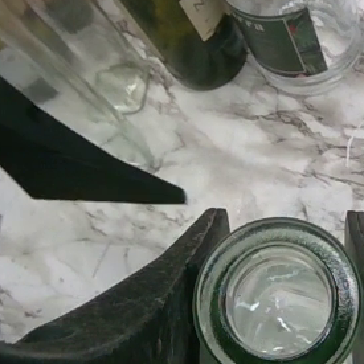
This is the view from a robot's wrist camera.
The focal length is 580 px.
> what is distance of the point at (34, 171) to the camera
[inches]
10.6 in
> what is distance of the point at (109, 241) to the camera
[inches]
19.2 in
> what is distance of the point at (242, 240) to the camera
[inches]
4.2 in
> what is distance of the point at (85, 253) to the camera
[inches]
19.4 in
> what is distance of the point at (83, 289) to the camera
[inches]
19.0 in
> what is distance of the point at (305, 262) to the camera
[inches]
4.1 in
